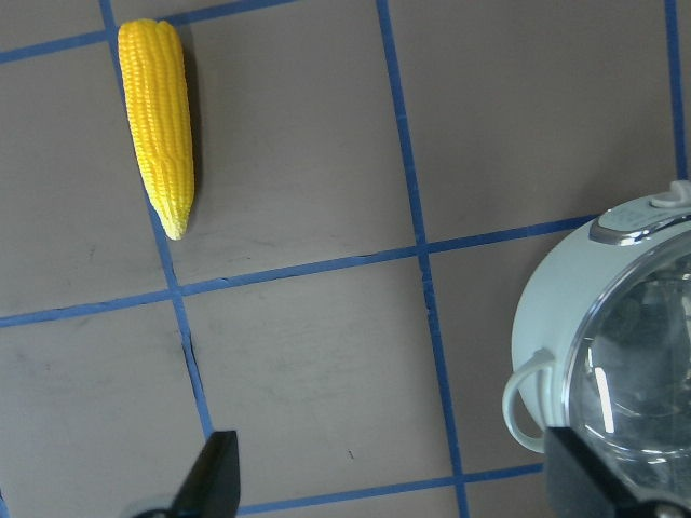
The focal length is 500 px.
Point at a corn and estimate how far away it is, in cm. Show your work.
Location: (149, 49)
Edge pixels: (132, 132), (189, 125)
Size in pixels = sqrt((189 - 132)**2 + (132 - 125)**2) = 57 px
Real size ~ 4.6 cm
Distance = focal length * real size / size in pixels = 500 * 4.6 / 57 = 40.4 cm
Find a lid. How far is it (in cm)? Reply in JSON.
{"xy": [629, 377], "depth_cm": 43.4}
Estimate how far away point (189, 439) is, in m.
0.506
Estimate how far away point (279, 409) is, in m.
0.497
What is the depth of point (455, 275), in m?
0.469
